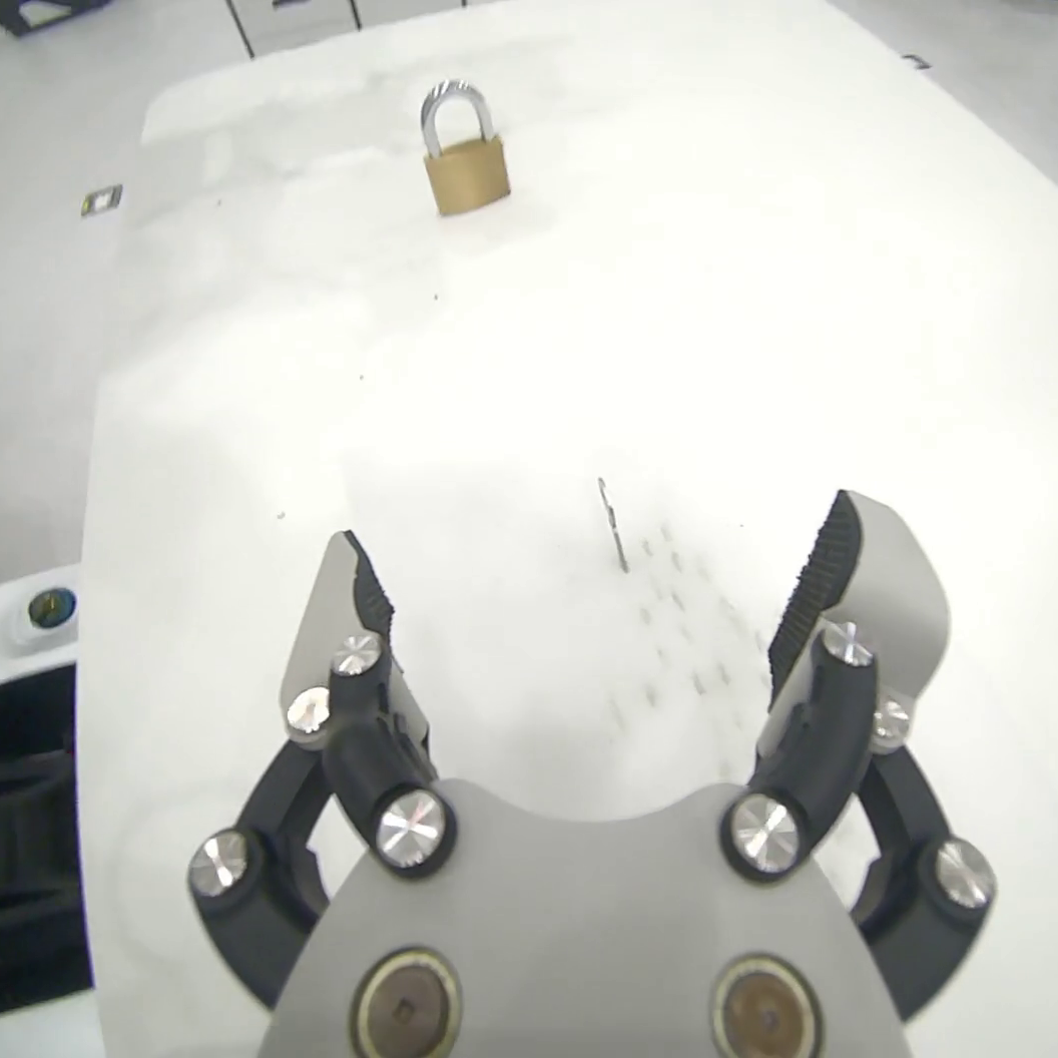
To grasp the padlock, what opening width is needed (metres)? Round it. 0.04 m
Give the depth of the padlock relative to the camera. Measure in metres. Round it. 0.26 m
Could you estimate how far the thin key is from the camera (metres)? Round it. 0.19 m
